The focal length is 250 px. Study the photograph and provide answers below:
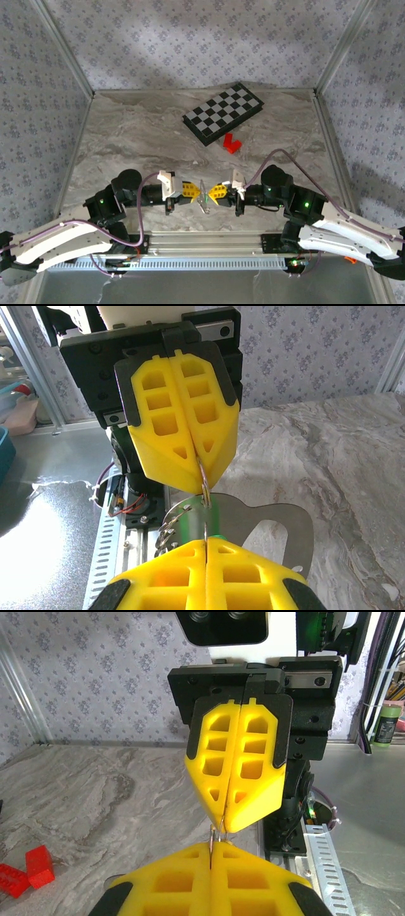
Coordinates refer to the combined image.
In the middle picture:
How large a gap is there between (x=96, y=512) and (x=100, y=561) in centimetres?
10.4

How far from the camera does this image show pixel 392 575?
0.35 m

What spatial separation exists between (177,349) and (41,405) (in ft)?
2.59

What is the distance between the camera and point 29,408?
2.423 feet

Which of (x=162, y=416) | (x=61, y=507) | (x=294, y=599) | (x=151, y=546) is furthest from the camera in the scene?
(x=61, y=507)

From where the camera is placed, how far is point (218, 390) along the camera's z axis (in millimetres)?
113

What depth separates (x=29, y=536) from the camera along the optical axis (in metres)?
0.43

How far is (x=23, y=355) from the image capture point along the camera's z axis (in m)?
0.58

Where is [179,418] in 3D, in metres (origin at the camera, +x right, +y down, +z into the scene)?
(-0.010, -0.017, 0.107)

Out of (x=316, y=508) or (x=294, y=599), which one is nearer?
(x=294, y=599)

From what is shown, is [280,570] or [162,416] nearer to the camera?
[280,570]

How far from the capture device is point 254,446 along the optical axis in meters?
0.59

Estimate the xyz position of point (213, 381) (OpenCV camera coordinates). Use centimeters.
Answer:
(0.4, -3.5, 11.4)

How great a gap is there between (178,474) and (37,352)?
0.69 metres

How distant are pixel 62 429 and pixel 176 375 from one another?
0.69m

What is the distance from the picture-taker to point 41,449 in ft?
2.04

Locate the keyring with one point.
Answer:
(204,480)

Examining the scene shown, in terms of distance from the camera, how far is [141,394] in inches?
4.32
